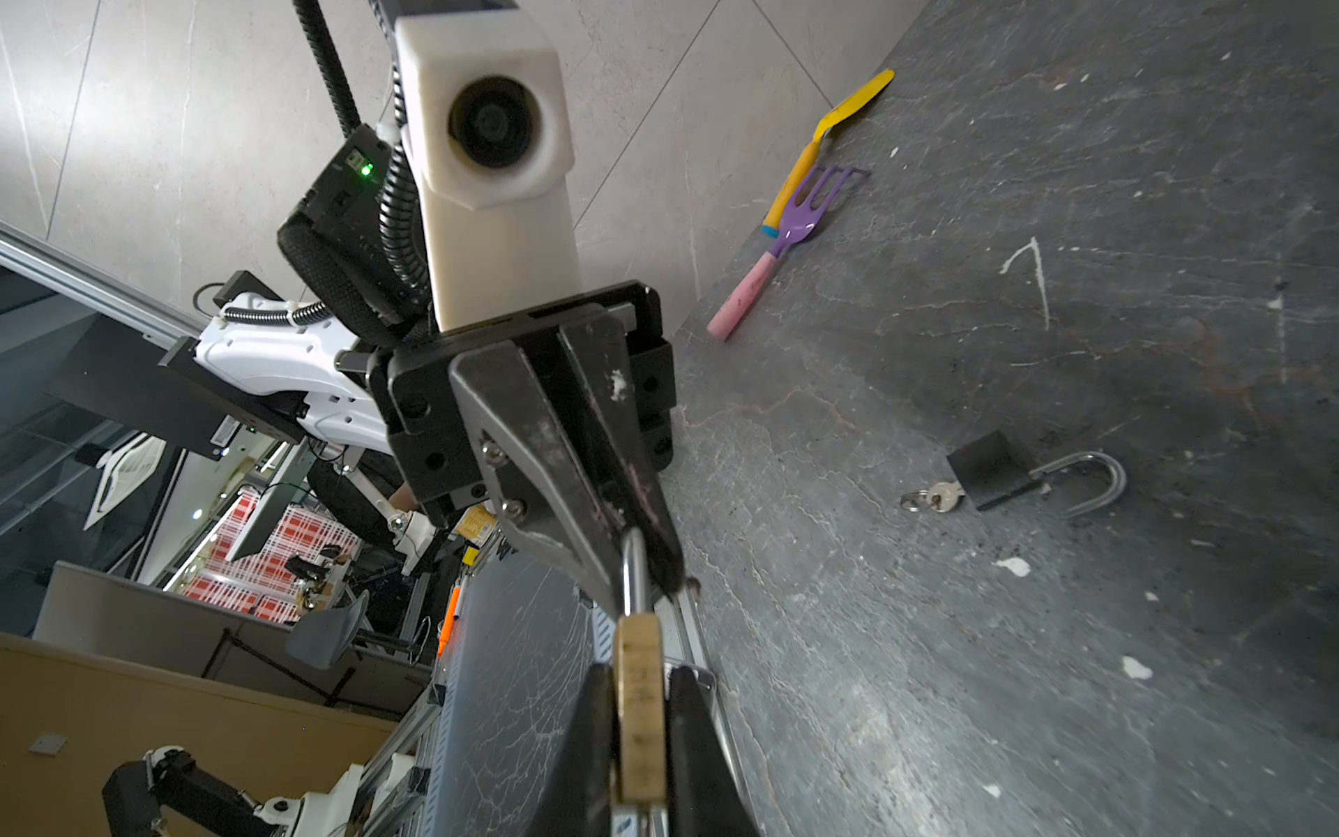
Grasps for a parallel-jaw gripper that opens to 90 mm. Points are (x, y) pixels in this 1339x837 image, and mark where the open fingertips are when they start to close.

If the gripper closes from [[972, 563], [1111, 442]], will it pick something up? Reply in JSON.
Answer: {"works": false, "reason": "misses"}

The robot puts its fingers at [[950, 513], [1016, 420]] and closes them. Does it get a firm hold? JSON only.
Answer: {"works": true}

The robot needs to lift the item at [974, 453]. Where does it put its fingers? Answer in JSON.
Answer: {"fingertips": [[944, 498], [1045, 448]]}

